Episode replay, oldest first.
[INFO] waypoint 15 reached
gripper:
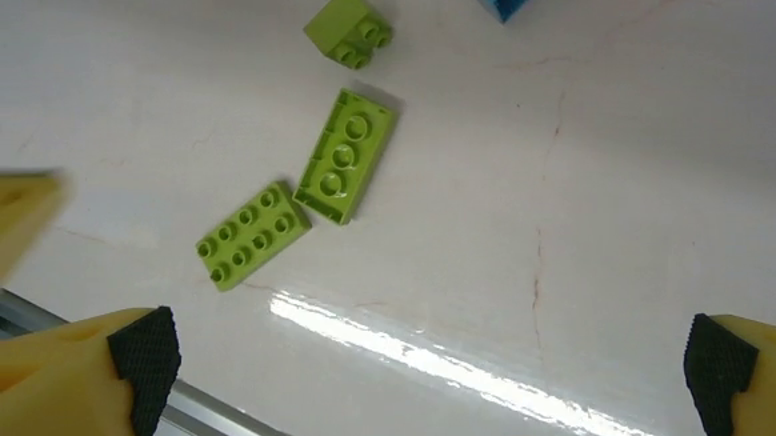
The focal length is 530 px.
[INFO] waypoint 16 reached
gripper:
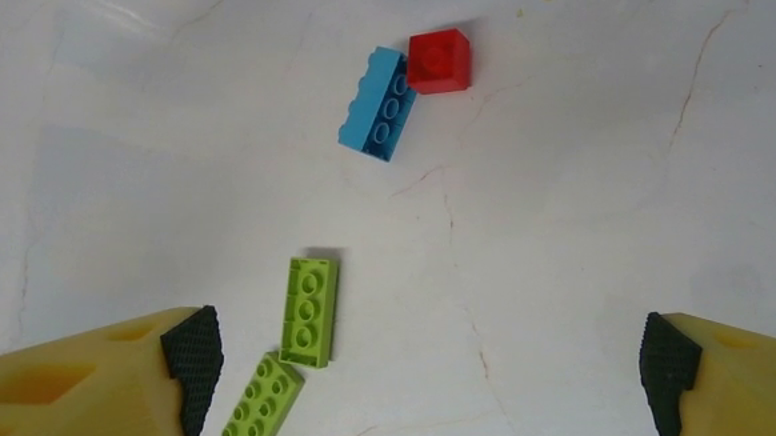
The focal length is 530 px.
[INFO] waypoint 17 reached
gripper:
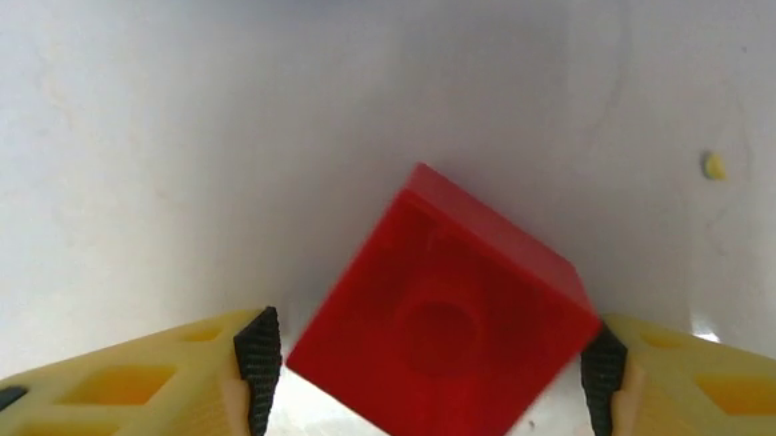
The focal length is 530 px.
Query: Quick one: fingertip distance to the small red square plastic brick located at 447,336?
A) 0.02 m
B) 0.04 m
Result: A) 0.02 m
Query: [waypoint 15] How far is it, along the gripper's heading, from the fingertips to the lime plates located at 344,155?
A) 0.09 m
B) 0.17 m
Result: B) 0.17 m
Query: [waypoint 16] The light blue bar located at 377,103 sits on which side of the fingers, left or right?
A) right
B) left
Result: B) left
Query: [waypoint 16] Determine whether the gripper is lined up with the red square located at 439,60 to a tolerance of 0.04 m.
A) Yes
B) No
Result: A) Yes
